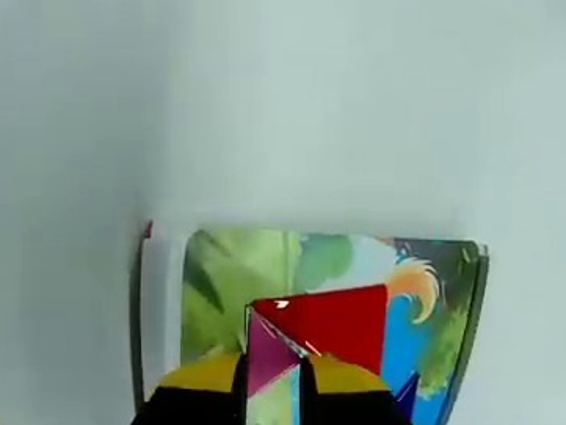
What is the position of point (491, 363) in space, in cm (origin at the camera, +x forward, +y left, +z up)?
(20.8, -16.8, -12.2)

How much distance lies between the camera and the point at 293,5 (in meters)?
0.137

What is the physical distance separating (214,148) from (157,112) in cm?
2.9

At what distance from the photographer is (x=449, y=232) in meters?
0.175

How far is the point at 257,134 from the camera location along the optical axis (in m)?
0.138

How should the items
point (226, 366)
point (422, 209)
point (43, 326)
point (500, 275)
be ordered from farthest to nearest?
point (500, 275)
point (422, 209)
point (43, 326)
point (226, 366)

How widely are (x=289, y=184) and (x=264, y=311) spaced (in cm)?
5.5

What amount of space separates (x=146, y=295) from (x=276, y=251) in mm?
52

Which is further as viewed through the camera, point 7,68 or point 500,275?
point 500,275

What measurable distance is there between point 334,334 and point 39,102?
0.535ft

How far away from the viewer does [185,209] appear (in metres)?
0.133

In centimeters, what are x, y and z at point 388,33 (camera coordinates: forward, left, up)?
(15.4, -5.7, 9.6)

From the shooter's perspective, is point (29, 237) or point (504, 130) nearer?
point (29, 237)

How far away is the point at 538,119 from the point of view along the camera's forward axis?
203 millimetres

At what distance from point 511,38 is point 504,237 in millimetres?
157

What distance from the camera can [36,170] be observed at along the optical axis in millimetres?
112

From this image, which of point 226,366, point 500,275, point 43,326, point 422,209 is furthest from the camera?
point 500,275

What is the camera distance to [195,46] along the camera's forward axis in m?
0.127

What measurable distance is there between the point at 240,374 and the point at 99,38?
0.143 m

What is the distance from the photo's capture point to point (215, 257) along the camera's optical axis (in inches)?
4.65

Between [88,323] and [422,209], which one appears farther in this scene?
[422,209]

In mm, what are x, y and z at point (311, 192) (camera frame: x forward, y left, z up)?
(148, -13, 9)

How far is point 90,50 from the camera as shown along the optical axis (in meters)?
0.113
